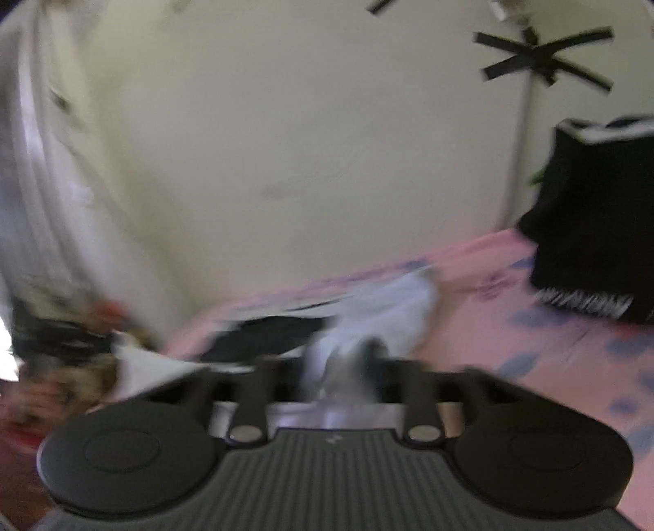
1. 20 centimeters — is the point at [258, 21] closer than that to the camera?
No
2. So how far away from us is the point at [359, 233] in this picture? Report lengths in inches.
About 21.7 inches
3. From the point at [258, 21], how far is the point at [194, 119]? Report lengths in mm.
About 269 millimeters
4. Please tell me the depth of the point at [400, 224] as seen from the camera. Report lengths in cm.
About 50.6 centimeters
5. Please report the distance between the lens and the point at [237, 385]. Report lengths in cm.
About 7.8 centimeters
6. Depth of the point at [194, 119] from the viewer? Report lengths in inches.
About 22.4 inches
